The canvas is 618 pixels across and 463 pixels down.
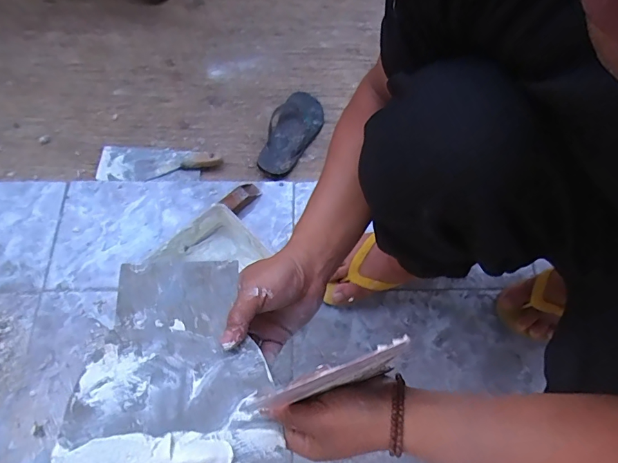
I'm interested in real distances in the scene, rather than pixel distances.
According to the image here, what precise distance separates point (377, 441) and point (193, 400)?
16.4cm

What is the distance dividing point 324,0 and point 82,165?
2.210ft

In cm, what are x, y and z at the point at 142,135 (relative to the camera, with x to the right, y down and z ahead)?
(-33.3, -19.2, 82.7)

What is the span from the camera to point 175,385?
374 millimetres

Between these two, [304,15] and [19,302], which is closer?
[19,302]

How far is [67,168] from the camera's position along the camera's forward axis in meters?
0.80

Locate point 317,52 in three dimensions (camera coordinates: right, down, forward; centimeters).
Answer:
(1.9, -40.3, 92.8)

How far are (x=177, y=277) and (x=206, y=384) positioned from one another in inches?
4.24

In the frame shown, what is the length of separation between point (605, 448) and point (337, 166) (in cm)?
32.9

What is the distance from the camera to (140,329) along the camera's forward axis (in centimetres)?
39.2

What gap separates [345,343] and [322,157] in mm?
374

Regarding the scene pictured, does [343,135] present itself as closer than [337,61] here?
Yes

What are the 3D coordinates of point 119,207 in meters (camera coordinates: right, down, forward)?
(-0.331, -0.042, 0.719)

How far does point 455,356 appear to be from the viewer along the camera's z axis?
2.076 feet

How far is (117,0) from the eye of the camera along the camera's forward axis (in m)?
0.94

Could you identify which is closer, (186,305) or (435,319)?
(186,305)

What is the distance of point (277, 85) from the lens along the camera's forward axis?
0.89m

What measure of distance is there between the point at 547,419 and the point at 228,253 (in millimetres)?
514

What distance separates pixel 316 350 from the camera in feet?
2.10

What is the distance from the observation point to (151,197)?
718mm

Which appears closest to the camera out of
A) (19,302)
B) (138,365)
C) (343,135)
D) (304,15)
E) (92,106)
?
(138,365)

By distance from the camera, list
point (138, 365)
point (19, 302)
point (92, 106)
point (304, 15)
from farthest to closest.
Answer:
1. point (304, 15)
2. point (92, 106)
3. point (19, 302)
4. point (138, 365)

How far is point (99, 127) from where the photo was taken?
83.0 cm
